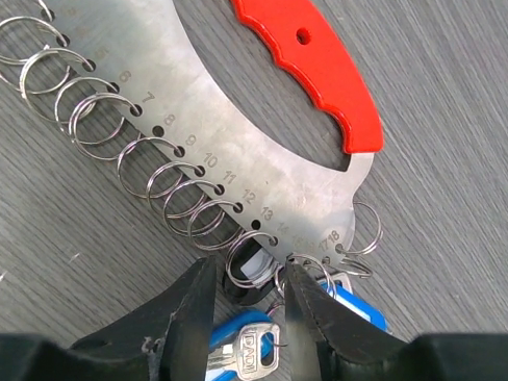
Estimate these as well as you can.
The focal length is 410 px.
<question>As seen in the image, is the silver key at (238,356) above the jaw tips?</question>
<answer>No.</answer>
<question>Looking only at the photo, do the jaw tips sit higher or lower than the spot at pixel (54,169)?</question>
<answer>The jaw tips are lower in the photo.</answer>
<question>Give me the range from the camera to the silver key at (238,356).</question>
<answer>It's about 0.164 m away.</answer>
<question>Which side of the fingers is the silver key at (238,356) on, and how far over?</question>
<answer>From here, 0.004 m left.</answer>
